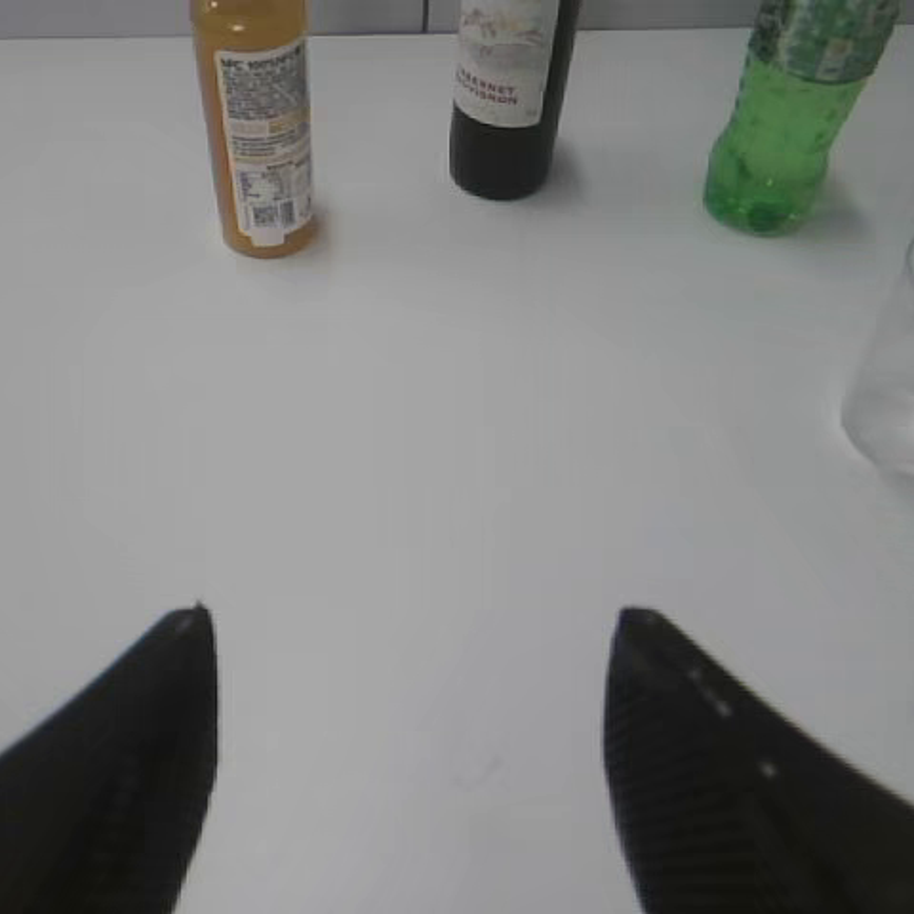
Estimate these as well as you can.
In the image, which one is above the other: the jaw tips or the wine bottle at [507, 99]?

The wine bottle at [507, 99]

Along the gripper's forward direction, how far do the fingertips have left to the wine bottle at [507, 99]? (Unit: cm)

Roughly 41.7 centimetres

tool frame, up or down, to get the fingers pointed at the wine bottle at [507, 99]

Up

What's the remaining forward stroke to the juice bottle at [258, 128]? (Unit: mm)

Roughly 364 millimetres

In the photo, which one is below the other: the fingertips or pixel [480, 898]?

Pixel [480, 898]

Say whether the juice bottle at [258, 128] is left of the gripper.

Yes

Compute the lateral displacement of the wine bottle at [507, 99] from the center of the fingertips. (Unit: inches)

Right: 2.2 inches

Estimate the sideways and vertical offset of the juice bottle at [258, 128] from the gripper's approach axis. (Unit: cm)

Left: 6.8 centimetres, up: 5.1 centimetres

